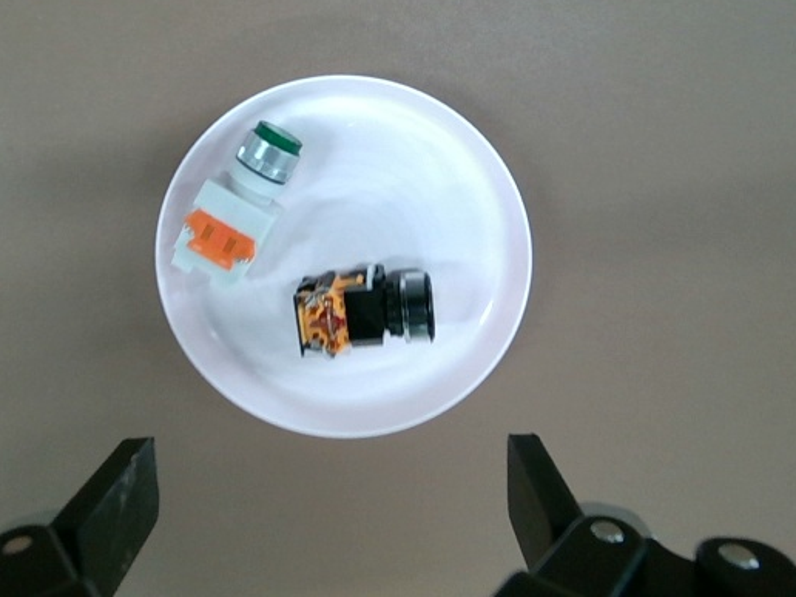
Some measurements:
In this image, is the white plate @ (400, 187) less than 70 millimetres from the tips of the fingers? no
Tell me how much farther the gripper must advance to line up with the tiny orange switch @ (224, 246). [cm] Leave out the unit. 12.0
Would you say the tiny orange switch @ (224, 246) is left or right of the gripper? left
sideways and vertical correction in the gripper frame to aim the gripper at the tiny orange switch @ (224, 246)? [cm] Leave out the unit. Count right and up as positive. -5.6, 3.8
